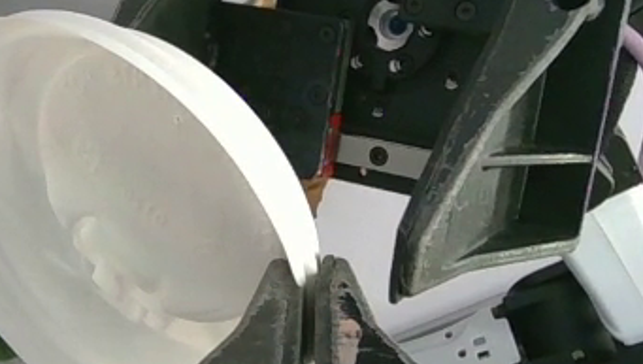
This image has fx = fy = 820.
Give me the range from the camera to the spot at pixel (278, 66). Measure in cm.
24.4

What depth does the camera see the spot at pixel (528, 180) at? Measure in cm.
21.4

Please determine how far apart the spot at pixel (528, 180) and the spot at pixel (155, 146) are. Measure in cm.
10.3

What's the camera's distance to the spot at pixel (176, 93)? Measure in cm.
13.6

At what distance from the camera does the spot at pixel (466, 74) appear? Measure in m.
0.236

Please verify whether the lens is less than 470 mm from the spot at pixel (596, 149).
yes

